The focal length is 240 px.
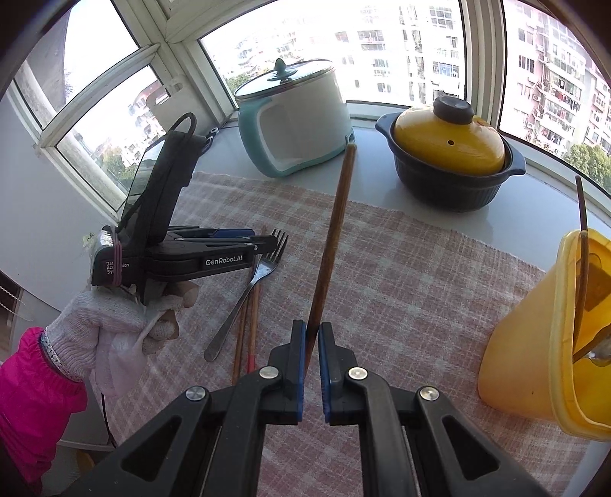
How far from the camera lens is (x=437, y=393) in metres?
0.06

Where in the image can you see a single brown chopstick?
(332, 233)

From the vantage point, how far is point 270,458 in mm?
172

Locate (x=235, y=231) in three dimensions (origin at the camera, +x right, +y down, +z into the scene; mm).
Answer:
(-78, -38, 243)

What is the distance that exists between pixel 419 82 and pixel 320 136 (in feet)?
0.75

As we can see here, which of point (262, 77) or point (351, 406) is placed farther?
point (262, 77)

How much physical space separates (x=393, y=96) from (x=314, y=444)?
0.55m

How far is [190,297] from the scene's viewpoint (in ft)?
0.60

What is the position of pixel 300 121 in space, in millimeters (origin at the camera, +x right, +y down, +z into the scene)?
(-10, -201, 284)

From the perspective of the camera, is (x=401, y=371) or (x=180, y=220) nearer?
(x=401, y=371)

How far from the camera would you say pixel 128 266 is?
0.11 metres

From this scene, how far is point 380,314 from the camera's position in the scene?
0.22 m

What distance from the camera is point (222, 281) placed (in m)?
0.29

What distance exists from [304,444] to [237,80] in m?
0.78

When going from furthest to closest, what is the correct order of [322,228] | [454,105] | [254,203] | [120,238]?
[254,203]
[322,228]
[454,105]
[120,238]

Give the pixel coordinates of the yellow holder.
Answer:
(535,344)

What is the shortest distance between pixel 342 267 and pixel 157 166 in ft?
0.66

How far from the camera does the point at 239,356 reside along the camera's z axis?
23.4cm

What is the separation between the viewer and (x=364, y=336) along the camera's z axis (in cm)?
21.2
